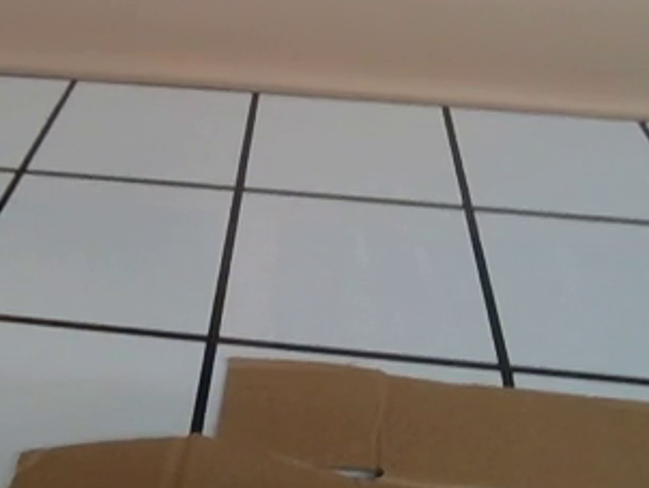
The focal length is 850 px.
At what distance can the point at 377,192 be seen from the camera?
0.384 m

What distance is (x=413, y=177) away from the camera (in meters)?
0.398

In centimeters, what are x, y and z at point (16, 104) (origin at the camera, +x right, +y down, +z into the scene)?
(-15.9, -7.3, 42.4)

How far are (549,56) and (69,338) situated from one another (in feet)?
1.044

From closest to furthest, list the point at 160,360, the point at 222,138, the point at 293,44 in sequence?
the point at 160,360 < the point at 222,138 < the point at 293,44

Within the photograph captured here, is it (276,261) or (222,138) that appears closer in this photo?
(276,261)

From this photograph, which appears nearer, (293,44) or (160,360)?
(160,360)

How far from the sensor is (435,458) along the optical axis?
261 millimetres

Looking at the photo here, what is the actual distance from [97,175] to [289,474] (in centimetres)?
18.4

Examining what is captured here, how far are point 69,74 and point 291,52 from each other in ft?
0.434

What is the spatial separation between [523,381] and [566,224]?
0.105 metres

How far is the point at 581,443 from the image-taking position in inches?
10.77

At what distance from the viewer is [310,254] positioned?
341mm

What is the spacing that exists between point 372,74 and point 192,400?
275mm

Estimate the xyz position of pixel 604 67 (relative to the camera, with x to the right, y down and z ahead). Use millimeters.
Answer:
(151, -96, 488)

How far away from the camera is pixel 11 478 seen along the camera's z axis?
235 millimetres

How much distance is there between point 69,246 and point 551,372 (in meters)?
0.184

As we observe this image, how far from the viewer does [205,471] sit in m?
0.244

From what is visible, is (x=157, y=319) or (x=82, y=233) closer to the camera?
(x=157, y=319)

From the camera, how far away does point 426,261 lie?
1.130 ft

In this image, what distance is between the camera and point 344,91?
1.624 feet

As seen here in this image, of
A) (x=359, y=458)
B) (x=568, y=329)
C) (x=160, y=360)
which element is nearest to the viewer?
(x=359, y=458)

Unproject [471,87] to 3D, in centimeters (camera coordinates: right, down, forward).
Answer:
(8.1, -8.8, 49.4)
